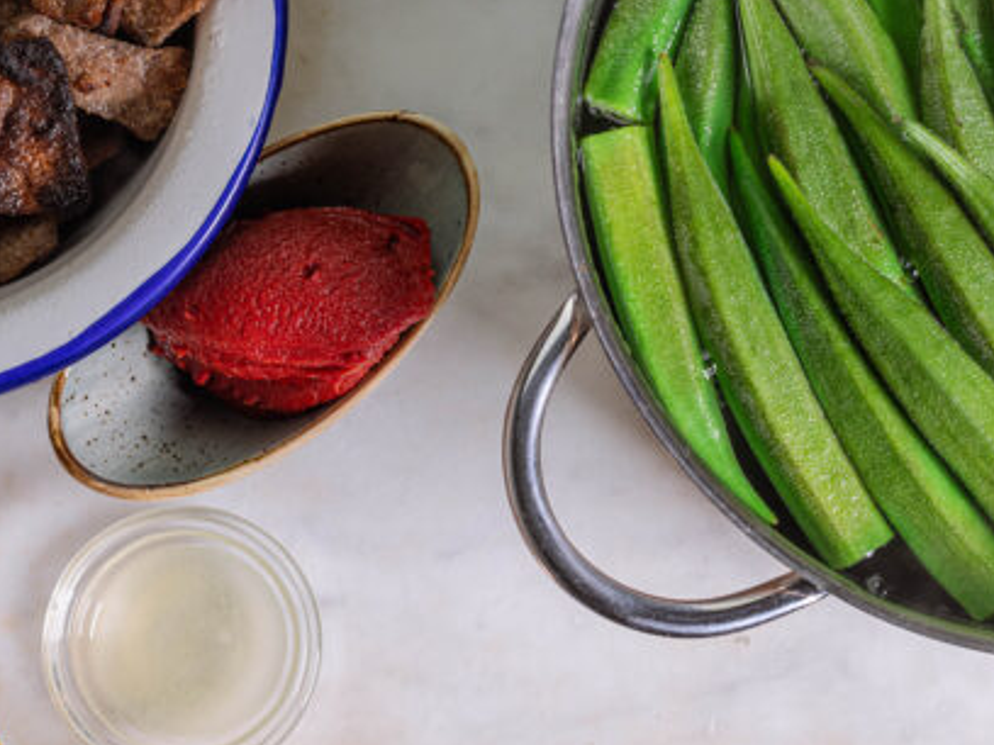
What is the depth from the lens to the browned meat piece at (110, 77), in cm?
79.6
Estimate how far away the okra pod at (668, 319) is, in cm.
81.8
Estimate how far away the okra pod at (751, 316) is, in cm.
82.0
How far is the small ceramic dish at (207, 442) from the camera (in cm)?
84.2
